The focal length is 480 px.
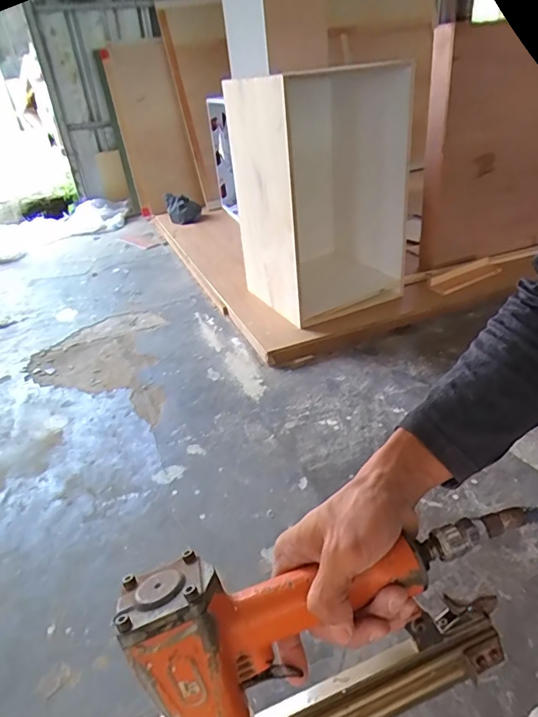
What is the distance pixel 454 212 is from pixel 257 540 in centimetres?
154.6

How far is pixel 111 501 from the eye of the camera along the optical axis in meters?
1.290

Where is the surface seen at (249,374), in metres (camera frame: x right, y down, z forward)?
(-0.070, 0.058, 1.713)

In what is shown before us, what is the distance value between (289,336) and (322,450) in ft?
1.831

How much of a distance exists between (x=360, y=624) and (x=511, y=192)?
2139 mm

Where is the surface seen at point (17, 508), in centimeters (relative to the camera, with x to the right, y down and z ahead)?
(-68.2, 40.7, 130.3)

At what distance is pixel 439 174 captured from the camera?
6.162 ft

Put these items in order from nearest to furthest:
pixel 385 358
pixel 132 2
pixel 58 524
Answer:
pixel 58 524 → pixel 385 358 → pixel 132 2

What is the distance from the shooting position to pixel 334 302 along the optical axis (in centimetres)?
183.3

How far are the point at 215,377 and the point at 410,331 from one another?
755 millimetres

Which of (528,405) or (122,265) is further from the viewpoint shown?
(122,265)

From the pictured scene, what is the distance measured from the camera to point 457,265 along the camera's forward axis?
207.7cm

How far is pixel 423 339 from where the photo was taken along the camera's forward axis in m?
1.812

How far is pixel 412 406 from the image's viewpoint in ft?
4.955

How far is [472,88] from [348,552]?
1939mm

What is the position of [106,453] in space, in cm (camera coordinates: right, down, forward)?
(-49.3, 28.8, 146.3)

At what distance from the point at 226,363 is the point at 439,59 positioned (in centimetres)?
130.3

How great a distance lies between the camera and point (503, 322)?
1.275 ft

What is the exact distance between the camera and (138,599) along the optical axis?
30.1 cm

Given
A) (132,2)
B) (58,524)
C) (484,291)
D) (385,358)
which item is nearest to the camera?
(58,524)

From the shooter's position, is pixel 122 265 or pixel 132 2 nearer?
pixel 132 2

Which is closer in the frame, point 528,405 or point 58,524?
point 528,405

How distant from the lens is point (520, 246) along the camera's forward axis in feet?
7.100
